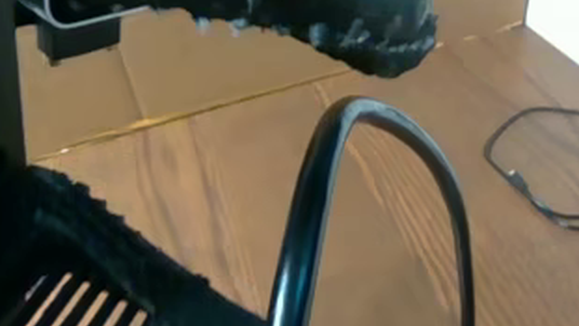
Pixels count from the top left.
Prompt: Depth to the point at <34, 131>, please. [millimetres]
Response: 855 mm

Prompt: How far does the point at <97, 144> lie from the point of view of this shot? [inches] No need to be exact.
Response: 35 in

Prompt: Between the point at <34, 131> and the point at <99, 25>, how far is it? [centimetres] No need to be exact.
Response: 77 cm

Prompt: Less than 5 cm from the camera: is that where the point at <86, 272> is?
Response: no

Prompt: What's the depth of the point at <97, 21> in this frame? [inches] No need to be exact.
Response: 6 in

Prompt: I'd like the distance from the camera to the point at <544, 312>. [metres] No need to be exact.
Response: 0.57 m

